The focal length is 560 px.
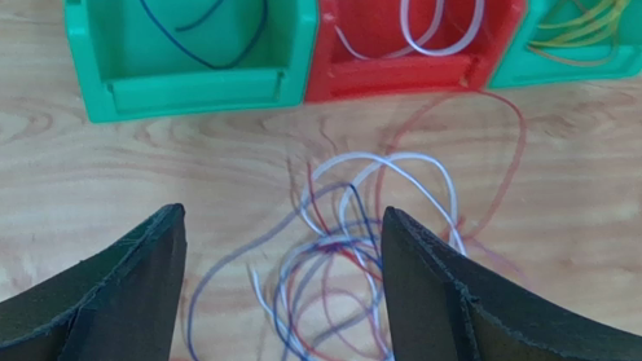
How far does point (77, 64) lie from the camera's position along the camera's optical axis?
0.859 feet

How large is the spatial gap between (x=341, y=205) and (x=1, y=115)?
8.37 inches

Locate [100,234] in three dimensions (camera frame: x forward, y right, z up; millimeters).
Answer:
(328, -133, -33)

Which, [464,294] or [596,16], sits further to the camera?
[596,16]

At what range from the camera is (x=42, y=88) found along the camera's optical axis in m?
0.314

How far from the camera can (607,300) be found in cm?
43.4

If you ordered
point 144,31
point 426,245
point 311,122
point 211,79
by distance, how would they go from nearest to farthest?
point 426,245 < point 211,79 < point 144,31 < point 311,122

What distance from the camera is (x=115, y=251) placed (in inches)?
4.22

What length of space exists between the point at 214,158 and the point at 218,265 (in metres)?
0.067

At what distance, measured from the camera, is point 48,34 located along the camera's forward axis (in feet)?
1.029

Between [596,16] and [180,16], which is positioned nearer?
[180,16]

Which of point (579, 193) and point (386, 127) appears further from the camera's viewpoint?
point (579, 193)

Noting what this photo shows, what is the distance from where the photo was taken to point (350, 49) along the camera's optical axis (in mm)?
360

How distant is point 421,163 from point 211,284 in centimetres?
16.0

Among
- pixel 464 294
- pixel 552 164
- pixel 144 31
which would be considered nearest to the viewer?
pixel 464 294

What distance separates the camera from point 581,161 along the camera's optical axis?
0.422 metres

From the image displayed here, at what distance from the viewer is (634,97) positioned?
43.3 centimetres

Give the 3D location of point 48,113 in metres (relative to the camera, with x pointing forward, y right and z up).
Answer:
(0.316, -0.160, 0.039)

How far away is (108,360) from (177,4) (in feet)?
0.937

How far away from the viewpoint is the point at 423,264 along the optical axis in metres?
0.108

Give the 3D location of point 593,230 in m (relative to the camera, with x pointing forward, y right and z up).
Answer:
(0.428, 0.201, -0.037)

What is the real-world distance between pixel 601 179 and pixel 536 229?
0.217ft

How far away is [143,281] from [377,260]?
0.931 ft
